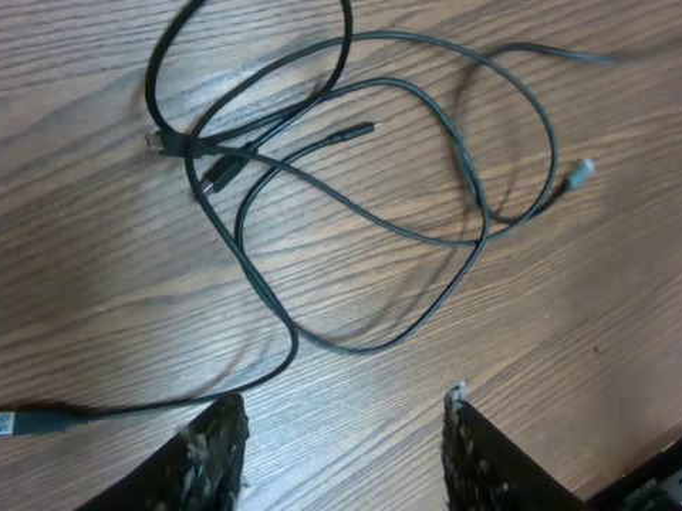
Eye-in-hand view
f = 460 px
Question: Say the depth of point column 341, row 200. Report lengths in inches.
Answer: about 12.2 inches

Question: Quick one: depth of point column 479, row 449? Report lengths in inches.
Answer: about 2.8 inches

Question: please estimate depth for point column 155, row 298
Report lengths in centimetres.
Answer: about 28.4 centimetres

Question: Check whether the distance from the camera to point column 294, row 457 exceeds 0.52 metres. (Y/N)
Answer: N

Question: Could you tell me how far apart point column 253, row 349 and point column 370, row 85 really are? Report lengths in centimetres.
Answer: about 19.2 centimetres

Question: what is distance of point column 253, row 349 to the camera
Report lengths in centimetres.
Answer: about 31.2 centimetres

